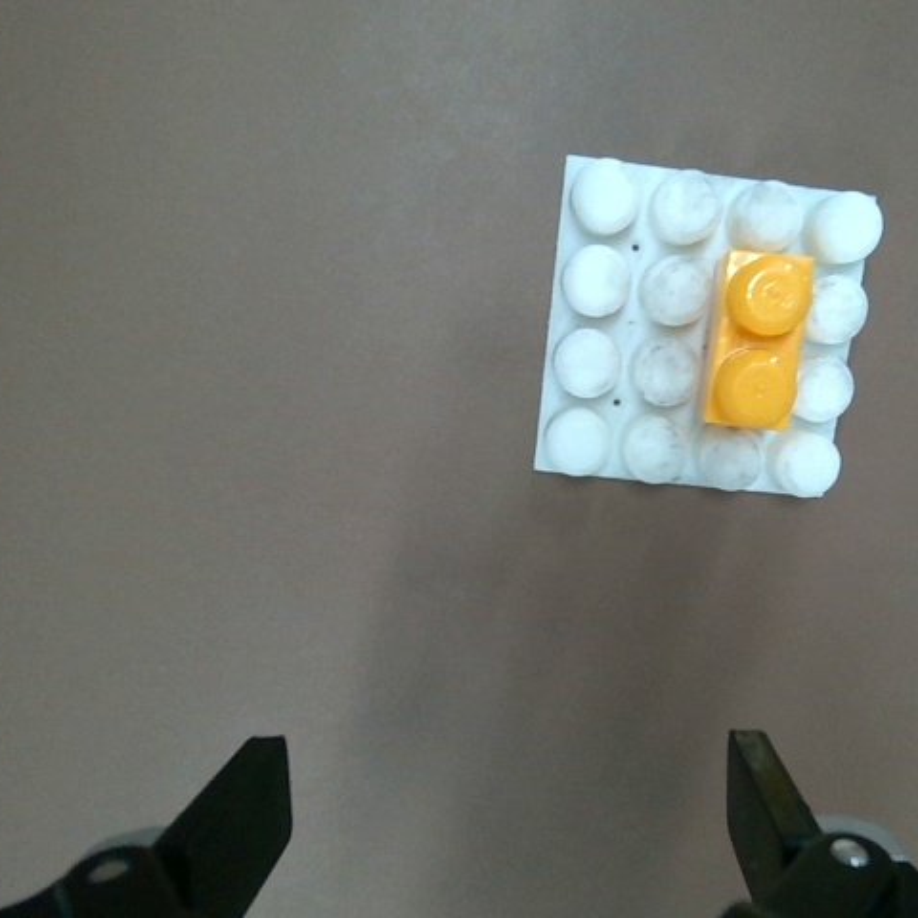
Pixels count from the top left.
Query: For the yellow block, is its width over 6 centimetres? Return a boolean.
Result: False
Query: Whats the length of the yellow block
(in cm)
Result: 6.0
Query: What distance separates the yellow block from the camera? (in cm)
Result: 25.0
